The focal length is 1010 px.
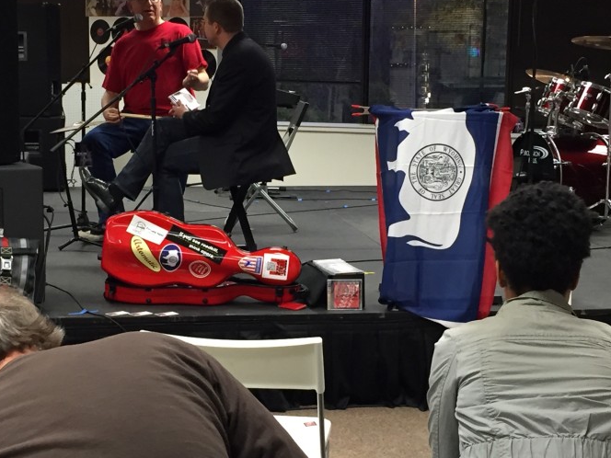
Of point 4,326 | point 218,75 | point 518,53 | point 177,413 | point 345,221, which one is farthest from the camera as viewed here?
point 518,53

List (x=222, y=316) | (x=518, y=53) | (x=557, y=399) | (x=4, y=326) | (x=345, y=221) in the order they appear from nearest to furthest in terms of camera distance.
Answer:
1. (x=4, y=326)
2. (x=557, y=399)
3. (x=222, y=316)
4. (x=345, y=221)
5. (x=518, y=53)

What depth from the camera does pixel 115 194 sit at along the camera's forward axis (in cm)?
492

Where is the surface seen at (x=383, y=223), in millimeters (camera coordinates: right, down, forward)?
(287, -22, 3778)

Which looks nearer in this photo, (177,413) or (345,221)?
(177,413)

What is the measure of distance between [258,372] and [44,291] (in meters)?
1.83

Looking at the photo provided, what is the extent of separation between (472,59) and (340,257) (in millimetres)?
4069

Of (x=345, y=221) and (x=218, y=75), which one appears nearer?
(x=218, y=75)

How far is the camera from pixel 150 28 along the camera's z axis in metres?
5.37

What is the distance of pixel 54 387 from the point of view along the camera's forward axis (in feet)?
3.53

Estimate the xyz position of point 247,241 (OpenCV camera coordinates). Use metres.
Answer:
(-0.28, 0.06, 4.78)

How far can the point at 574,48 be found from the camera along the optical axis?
26.8 ft

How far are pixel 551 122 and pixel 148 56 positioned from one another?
8.50 feet

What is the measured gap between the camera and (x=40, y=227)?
400 centimetres

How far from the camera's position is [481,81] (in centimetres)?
859

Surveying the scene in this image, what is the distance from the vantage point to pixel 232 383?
4.05 feet

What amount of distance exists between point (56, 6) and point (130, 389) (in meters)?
6.69

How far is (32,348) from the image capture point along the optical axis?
4.34 feet

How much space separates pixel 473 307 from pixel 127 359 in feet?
8.80

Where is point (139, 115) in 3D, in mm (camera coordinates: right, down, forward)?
(-868, -594, 5272)

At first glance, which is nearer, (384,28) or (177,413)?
(177,413)

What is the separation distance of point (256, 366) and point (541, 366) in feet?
2.79

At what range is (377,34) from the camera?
8.87 metres
